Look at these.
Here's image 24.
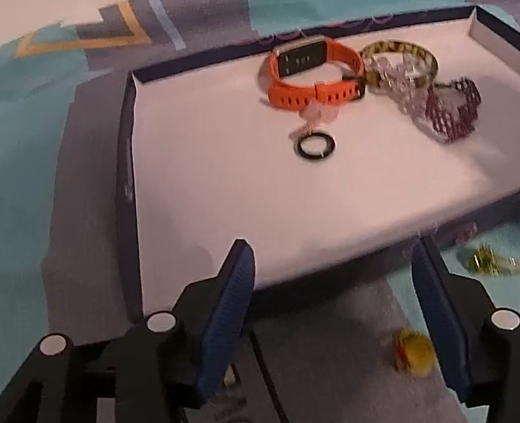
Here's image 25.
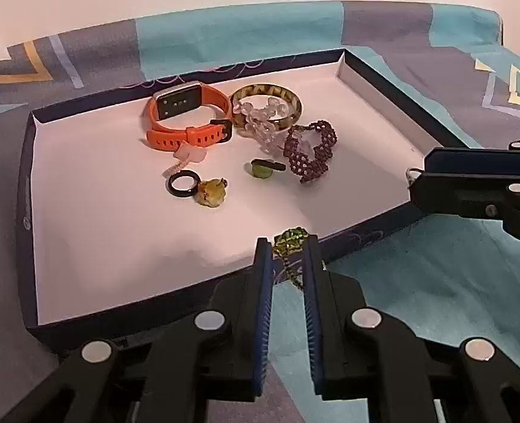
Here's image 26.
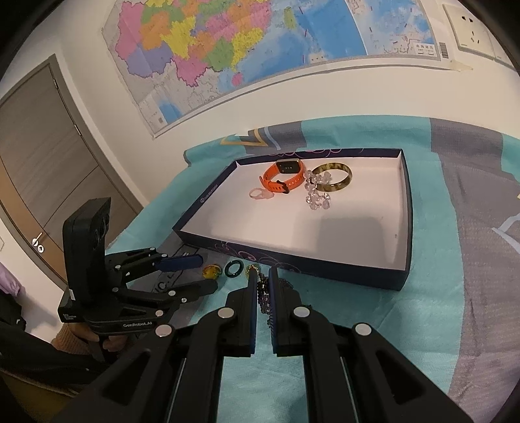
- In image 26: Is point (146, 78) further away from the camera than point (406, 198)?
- Yes.
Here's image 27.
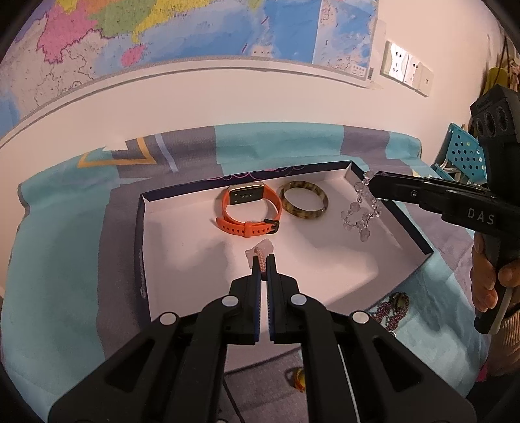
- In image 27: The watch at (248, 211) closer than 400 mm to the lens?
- Yes.
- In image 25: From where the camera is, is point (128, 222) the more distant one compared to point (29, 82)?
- No.
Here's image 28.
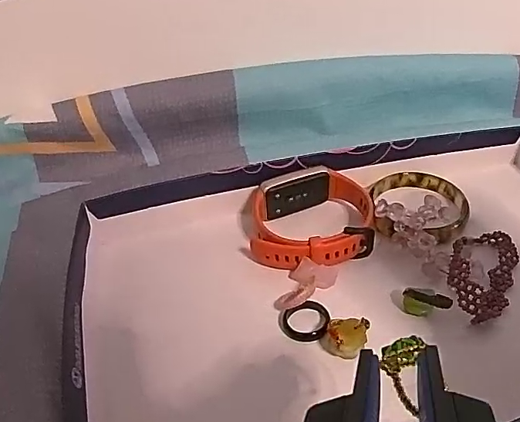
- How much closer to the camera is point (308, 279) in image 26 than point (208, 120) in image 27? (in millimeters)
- 106 mm.
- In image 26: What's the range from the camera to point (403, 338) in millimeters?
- 102 mm.
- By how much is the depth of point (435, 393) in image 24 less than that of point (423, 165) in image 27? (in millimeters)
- 281 mm.
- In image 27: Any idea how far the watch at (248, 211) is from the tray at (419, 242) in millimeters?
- 219 mm.
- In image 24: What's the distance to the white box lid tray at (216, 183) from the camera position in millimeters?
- 212 mm.
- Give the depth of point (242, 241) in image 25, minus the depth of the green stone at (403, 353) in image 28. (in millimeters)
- 88 mm.
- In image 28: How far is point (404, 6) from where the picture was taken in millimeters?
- 349 mm.
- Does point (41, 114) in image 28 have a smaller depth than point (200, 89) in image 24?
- No.
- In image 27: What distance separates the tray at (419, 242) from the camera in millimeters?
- 190 mm.
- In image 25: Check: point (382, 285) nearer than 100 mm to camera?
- No.
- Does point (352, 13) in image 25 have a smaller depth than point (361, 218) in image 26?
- No.
